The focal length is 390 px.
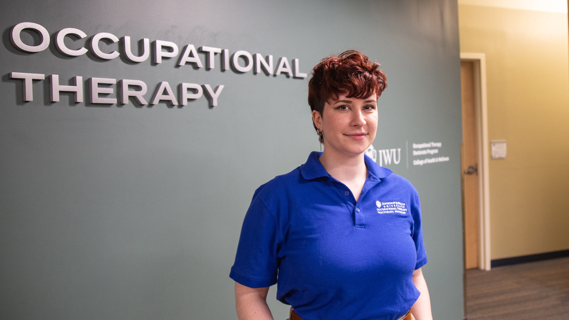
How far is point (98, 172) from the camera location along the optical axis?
174 centimetres

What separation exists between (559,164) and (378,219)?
16.0 feet

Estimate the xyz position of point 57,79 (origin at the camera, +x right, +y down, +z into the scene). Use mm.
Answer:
(-950, -338, 1640)

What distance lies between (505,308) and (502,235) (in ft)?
4.54

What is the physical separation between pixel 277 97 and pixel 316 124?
1.01 meters

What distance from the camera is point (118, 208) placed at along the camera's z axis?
1781 mm

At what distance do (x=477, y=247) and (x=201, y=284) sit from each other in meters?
3.73

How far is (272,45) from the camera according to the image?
2195 millimetres

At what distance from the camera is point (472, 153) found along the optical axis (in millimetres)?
4523

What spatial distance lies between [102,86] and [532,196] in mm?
4870

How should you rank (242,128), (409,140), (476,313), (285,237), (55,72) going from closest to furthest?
1. (285,237)
2. (55,72)
3. (242,128)
4. (409,140)
5. (476,313)

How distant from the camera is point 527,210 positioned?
4691 millimetres

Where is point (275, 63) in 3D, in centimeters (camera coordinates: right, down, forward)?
(-5, -55, 221)

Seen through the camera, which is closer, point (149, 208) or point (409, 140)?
point (149, 208)

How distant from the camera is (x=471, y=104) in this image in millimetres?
4484

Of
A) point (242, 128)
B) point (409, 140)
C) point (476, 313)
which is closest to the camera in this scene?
point (242, 128)

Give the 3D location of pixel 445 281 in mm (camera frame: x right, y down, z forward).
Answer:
(1225, 927, 2984)

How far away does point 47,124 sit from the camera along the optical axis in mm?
1641

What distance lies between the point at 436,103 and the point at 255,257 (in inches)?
91.9

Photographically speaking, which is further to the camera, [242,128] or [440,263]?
[440,263]

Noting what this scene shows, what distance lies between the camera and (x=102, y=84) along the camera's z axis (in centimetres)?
175

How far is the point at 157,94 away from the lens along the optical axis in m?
1.85
